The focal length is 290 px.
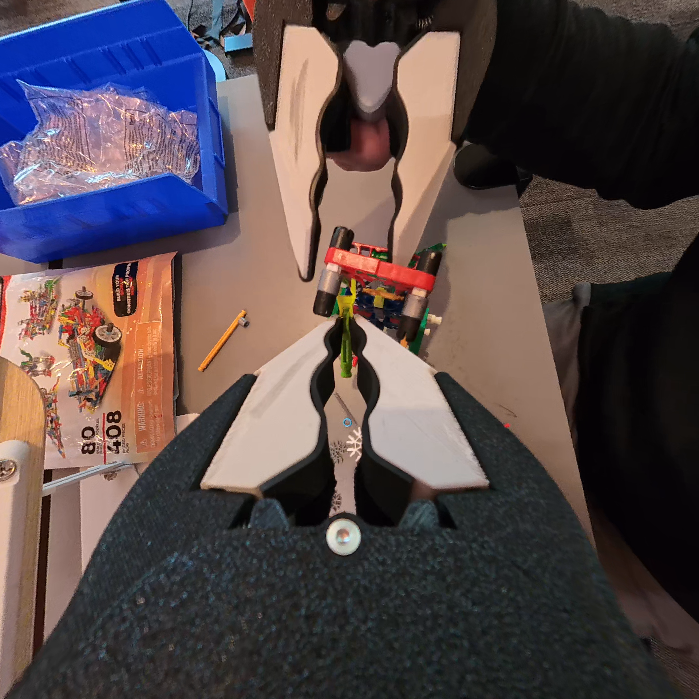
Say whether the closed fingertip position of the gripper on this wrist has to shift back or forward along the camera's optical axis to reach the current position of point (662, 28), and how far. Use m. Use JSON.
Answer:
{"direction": "forward", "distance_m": 0.066}

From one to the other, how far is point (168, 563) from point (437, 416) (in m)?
0.07

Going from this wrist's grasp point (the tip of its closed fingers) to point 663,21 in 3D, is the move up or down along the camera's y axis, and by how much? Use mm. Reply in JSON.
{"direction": "up", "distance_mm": 1248}

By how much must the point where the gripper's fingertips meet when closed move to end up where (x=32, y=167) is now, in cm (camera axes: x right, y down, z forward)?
(-34.3, -18.1, 16.5)

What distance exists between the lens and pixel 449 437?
0.07 meters

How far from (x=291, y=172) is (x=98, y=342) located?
365 millimetres

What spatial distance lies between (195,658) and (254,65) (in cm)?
185.2

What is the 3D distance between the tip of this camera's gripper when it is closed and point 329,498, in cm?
23.5

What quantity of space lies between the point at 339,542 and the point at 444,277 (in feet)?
1.06

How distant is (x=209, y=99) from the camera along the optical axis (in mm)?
343

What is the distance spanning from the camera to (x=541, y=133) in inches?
9.58

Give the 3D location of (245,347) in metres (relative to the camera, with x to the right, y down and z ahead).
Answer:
(-0.122, -0.002, 0.345)

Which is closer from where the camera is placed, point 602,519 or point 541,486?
point 541,486

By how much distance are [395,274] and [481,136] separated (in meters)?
0.22

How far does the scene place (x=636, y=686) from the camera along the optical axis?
39 mm

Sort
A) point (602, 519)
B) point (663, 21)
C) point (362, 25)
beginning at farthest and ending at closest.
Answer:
point (663, 21) > point (602, 519) > point (362, 25)

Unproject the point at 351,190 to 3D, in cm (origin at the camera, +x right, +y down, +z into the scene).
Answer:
(0.3, -19.6, 36.2)

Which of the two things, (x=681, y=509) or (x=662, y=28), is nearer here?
(x=662, y=28)

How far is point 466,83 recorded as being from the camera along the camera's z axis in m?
0.12

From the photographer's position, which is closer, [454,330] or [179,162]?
[454,330]

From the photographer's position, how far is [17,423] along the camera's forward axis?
0.18m

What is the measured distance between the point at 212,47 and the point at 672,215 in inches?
78.66

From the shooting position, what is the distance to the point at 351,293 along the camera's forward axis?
0.14m

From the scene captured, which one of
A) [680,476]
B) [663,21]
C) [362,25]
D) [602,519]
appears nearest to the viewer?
[362,25]

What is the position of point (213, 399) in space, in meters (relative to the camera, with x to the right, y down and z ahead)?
(-0.158, 0.058, 0.340)

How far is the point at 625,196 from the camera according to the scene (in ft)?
0.96

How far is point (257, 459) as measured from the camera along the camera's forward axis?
6.9 centimetres
